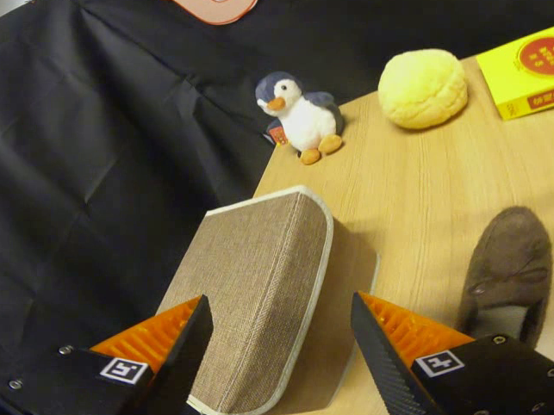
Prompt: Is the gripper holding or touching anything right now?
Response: It doesn't appear to be holding anything; its fingers are open near the brown fabric box.

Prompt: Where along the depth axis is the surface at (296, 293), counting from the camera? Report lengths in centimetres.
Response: 23.3

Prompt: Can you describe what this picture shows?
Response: A gripper with orange-lined fingers hovers over a wooden surface with a brown fabric box, a plush penguin, a round yellow plush item, a yellow box and a dark brown shoe, against a black cloth backdrop.

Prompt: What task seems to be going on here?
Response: Possibly reaching for the brown fabric box.

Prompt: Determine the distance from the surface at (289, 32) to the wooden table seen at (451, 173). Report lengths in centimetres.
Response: 60.6

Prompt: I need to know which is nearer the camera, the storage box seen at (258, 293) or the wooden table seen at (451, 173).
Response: storage box

